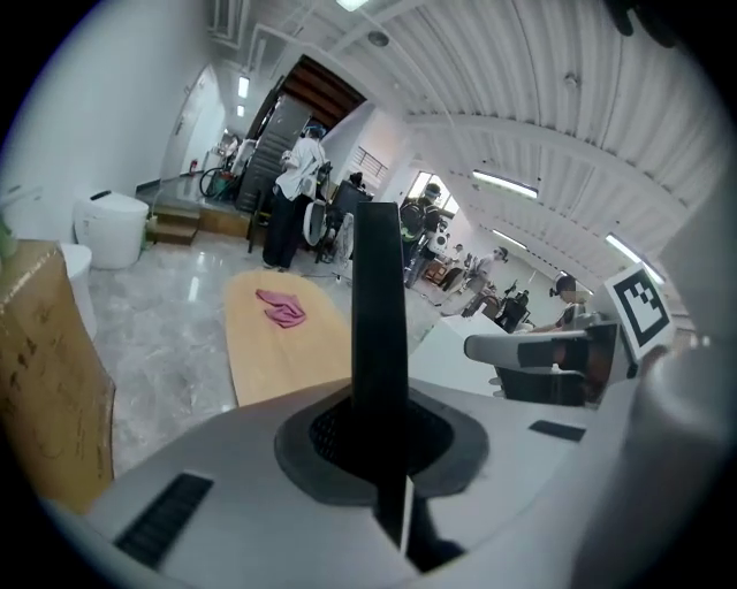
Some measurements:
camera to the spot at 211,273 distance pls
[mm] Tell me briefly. About 1172 mm from the camera.
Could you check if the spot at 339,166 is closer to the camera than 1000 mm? No
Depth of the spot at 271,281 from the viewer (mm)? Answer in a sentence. The spot at 271,281 sits about 766 mm away.
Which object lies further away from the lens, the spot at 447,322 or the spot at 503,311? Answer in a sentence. The spot at 503,311 lies farther out.
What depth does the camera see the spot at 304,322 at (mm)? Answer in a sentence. The depth is 653 mm.
